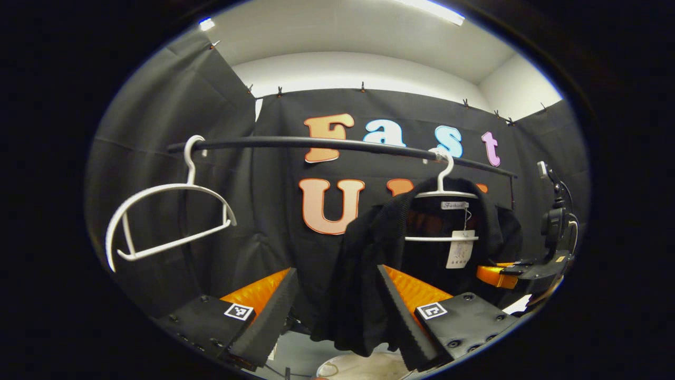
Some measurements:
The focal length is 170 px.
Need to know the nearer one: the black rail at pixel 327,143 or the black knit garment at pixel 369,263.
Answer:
The black rail is the nearer one.
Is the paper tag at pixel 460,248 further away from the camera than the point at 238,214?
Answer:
No.
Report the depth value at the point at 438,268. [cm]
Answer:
The point at 438,268 sits about 26.5 cm away.
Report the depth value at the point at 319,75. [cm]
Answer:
Looks like 100.7 cm.
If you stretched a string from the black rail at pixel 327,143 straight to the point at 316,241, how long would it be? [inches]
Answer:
I get 30.1 in.
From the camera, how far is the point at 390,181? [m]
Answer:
0.816 m, roughly.
